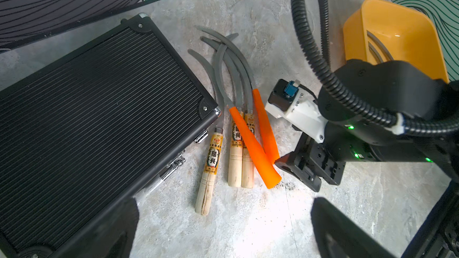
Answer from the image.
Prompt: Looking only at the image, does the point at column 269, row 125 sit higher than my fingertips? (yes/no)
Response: Yes.

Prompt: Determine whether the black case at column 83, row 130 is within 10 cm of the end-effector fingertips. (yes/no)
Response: No.

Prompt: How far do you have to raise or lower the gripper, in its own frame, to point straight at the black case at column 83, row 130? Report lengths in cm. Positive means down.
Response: 4.9

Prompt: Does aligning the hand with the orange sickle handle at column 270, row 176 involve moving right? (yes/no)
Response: Yes.

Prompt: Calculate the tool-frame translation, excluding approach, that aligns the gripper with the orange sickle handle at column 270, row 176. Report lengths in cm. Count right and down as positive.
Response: 7.8, 15.0

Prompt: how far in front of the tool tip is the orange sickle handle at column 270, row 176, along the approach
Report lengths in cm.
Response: 15.2

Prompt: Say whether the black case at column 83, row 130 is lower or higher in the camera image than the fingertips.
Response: Higher.

